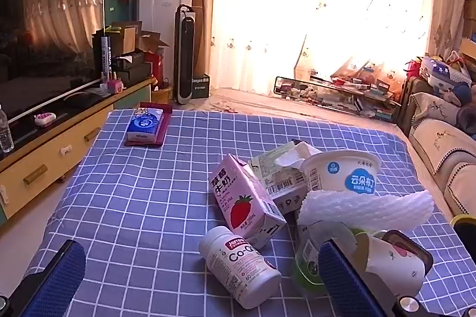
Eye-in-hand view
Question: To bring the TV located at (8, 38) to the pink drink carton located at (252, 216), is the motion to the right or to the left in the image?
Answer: right

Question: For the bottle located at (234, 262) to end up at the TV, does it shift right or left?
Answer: left

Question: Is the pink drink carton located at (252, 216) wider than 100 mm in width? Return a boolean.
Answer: false

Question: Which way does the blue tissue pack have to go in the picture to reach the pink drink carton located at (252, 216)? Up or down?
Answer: down

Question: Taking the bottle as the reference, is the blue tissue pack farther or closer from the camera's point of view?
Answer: farther

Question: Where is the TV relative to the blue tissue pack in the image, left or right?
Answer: left

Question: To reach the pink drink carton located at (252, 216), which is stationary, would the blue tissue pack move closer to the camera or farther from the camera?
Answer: closer

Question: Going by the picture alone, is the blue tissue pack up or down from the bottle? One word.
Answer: up

